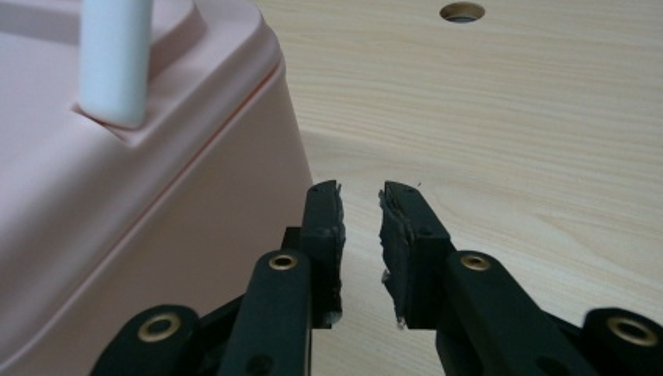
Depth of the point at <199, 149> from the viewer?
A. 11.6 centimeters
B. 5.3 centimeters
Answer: A.
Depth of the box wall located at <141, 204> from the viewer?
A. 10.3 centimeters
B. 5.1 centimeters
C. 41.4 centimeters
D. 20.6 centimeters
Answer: A.
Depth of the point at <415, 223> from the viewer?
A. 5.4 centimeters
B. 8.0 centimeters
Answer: B.
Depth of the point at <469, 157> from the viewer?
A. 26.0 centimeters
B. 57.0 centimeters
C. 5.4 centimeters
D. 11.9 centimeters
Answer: A.
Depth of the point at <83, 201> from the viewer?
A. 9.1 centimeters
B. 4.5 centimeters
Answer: A.
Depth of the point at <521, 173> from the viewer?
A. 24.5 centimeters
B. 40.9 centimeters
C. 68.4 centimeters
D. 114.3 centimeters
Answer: A.
